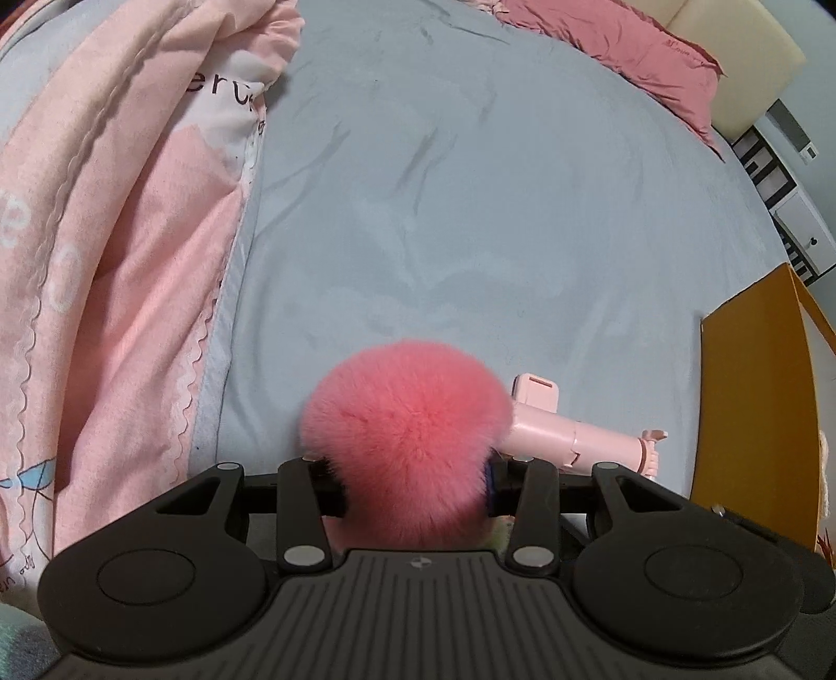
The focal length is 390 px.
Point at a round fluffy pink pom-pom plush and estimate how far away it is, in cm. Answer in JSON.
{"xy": [407, 419], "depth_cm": 10.1}
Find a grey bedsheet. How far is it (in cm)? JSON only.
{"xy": [465, 182], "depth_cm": 29.1}
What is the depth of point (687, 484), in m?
0.236
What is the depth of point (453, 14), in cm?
51.3
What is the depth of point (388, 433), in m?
0.099
